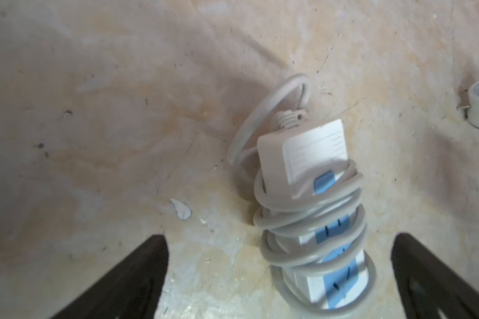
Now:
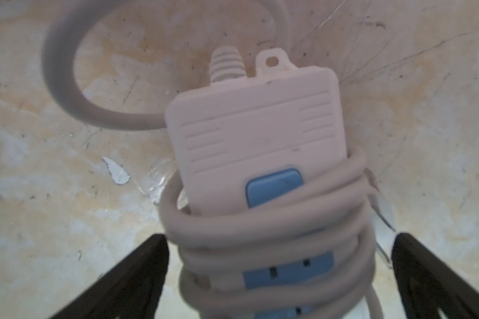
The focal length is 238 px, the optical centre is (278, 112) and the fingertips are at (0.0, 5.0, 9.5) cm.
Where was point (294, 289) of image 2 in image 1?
[339, 238]
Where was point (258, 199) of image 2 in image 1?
[319, 188]
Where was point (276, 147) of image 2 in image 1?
[325, 160]
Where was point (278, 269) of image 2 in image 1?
[328, 228]
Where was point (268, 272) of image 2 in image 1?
[325, 231]
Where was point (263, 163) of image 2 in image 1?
[321, 169]
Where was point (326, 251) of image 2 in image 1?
[346, 216]
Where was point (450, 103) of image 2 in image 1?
[365, 135]
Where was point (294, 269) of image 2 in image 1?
[334, 228]
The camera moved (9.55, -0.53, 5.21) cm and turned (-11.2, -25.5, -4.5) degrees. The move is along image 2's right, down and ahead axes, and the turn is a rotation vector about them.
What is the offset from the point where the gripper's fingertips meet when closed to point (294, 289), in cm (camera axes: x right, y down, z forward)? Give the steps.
Same point in image 1: (339, 238)
Lens distortion: small
Corrected for the turn = (339, 238) rotated by (11.2, 25.5, 4.5) degrees = (452, 214)
Parallax in x = 452 - 294 = 158 px
Pixels from centre = 452 - 278 = 174 px
Depth = (focal length * move right - pixels from centre * move ahead) / parallax = (238 * 9.55 - 174 * 5.21) / 158 = (2272.9 - 906.54) / 158 = 1366.36 / 158 = 8.6 cm
Right of the camera ~ 0.6 cm
Down from the camera ~ 6.0 cm
Offset = (right, down, depth) - fingertips = (0.6, 6.0, 8.6) - (0.0, 5.0, 9.5) = (0.6, 1.0, -0.9) cm
Is that point where the fingertips would close? yes
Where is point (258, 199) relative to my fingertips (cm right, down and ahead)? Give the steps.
Same point in image 1: (319, 188)
Lens distortion: small
Corrected for the turn = (319, 188) rotated by (11.2, 25.5, 4.5) degrees = (435, 156)
Parallax in x = 435 - 258 = 177 px
Pixels from centre = 435 - 278 = 157 px
Depth = (focal length * move right - pixels from centre * move ahead) / parallax = (238 * 9.55 - 157 * 5.21) / 177 = (2272.9 - 817.97) / 177 = 1454.93 / 177 = 8.2 cm
Right of the camera ~ -0.7 cm
Down from the camera ~ 2.8 cm
Offset = (right, down, depth) - fingertips = (-0.7, 2.8, 8.2) - (0.0, 5.0, 9.5) = (-0.7, -2.2, -1.3) cm
Is that point where the fingertips would close? no
